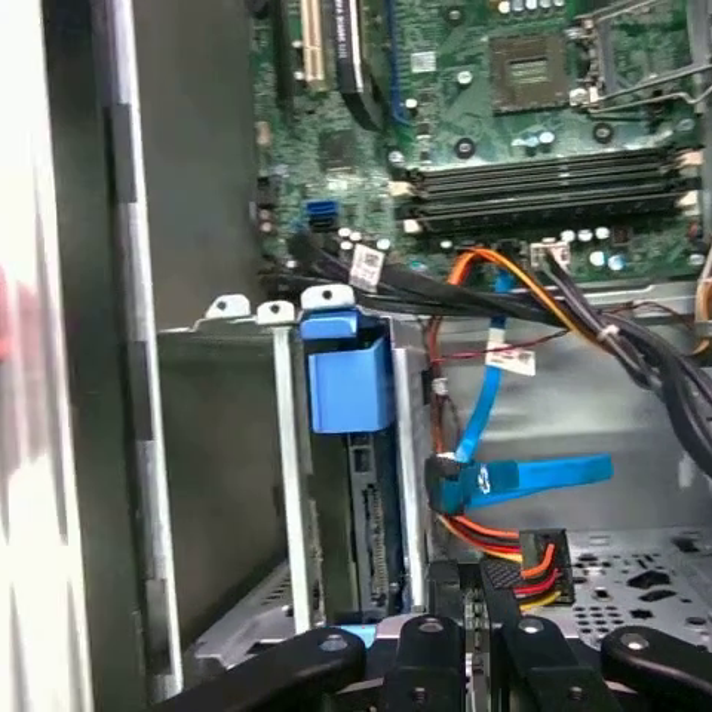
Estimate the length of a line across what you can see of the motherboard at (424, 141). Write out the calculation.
Actual size ≈ 24.5 cm
Edge pixels: (257, 141), (700, 141)
Size in pixels = 700 − 257 = 443 px
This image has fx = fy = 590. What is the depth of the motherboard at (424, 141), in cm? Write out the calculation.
Distance from the camera = focal length × actual size ÷ size in pixels = 590 × 24.5 ÷ 443 = 32.6 cm
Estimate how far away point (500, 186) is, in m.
0.314
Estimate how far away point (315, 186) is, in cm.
33.4
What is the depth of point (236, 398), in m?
0.297
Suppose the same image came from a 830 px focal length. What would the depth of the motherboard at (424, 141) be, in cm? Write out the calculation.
Distance from the camera = focal length × actual size ÷ size in pixels = 830 × 24.5 ÷ 443 = 45.9 cm
